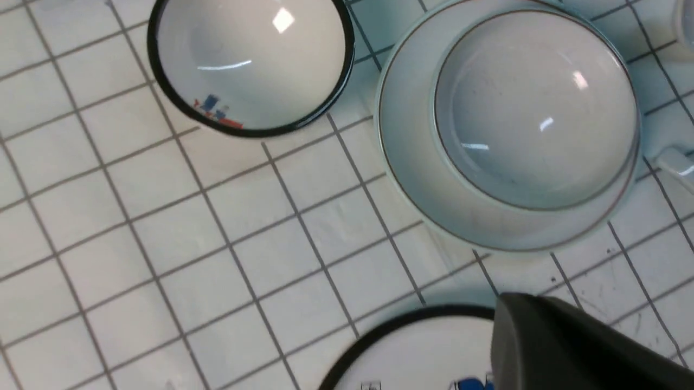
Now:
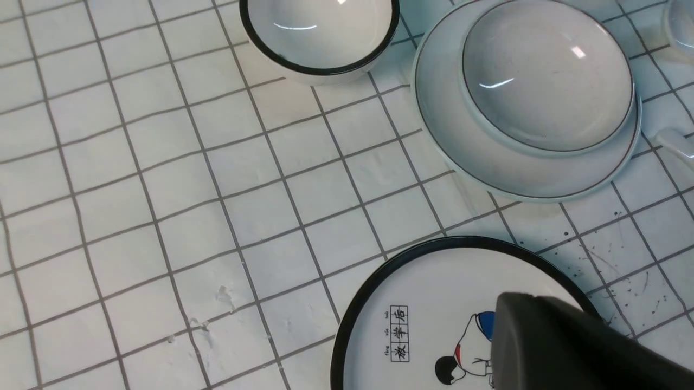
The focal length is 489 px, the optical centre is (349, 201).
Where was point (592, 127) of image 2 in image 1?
[585, 161]
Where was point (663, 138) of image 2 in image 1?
[665, 162]
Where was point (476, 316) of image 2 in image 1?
[455, 384]
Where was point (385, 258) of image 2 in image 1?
[354, 330]
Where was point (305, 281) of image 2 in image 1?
[264, 363]
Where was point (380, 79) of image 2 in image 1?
[338, 113]
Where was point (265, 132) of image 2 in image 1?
[203, 190]
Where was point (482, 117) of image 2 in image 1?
[458, 171]
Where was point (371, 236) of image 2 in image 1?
[336, 303]
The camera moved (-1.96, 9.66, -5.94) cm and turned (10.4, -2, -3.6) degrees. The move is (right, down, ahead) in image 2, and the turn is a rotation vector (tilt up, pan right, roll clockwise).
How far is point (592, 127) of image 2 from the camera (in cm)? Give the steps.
In image 1: (585, 161)
Lens distortion: small
Without the rotation = (585, 161) rotated by (-10.4, 2, 3.6) degrees = (607, 266)
Shift in y = 266 - 127 = 139 px
Pixels from centre = 266 - 201 = 65 px
Depth = (focal length · move down - pixels from centre · move ahead) / shift = (489 · 9.66 - 65 · (-5.94)) / 139 = (4723.74 - (-386.1)) / 139 = 5109.84 / 139 = 36.8 cm
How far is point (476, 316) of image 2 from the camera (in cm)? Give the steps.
In image 1: (455, 384)
Lens distortion: small
Without the rotation = (455, 384) rotated by (-10.4, 2, 3.6) degrees = (468, 504)
Shift in y = 504 - 316 = 188 px
Pixels from centre = 504 - 201 = 303 px
Depth = (focal length · move down - pixels from centre · move ahead) / shift = (489 · 9.66 - 303 · (-5.94)) / 188 = (4723.74 - (-1799.82)) / 188 = 6523.56 / 188 = 34.7 cm
